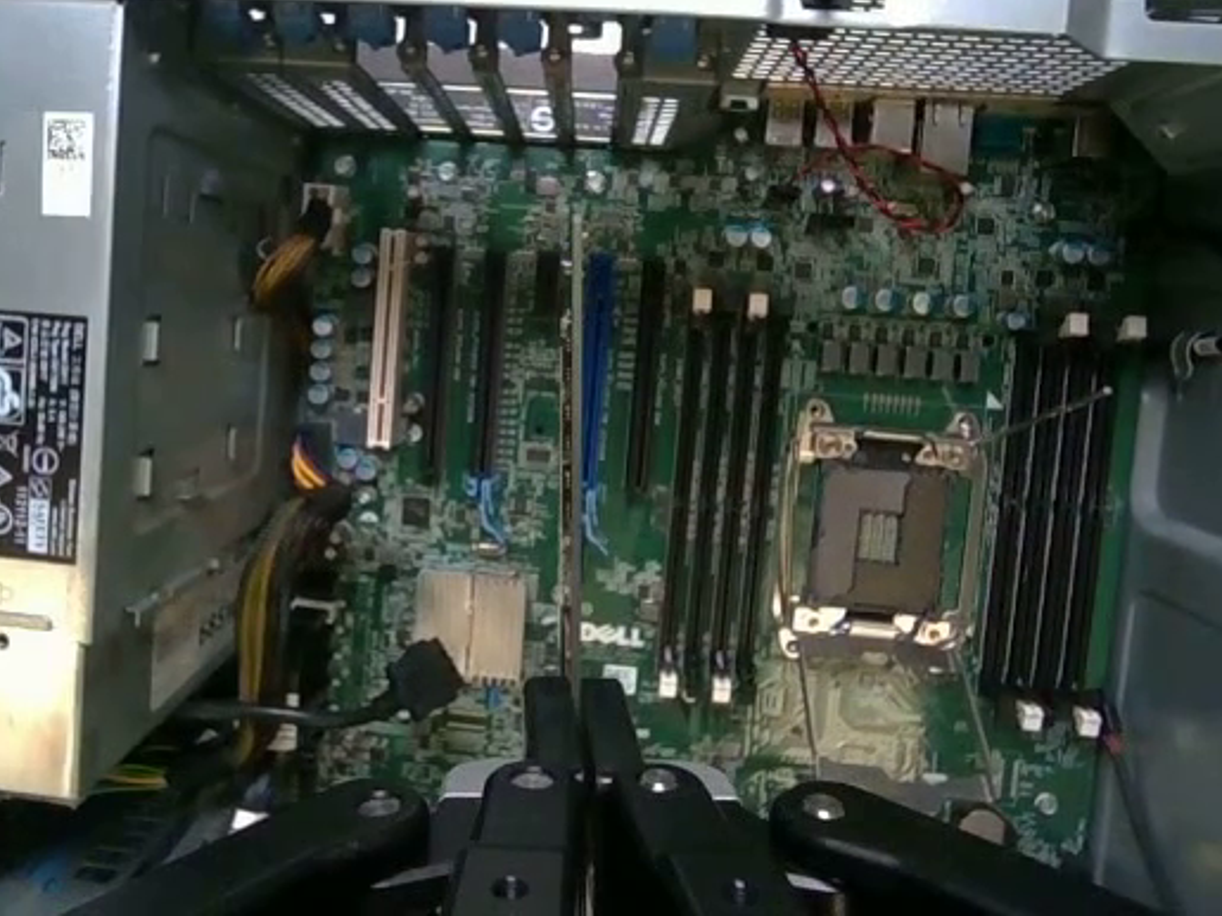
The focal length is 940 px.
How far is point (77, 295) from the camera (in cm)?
23.6
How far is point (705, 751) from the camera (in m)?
0.38
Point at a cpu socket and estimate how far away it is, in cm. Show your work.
Pixel: (874, 561)
Endpoints: (875, 643), (886, 430)
Size in the image = √((886 - 875)² + (643 - 430)²) = 213 px
Physical size ≈ 8.3 cm
Distance = focal length · physical size / size in the image = 940 · 8.3 / 213 = 36.6 cm
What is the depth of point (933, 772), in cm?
36.8
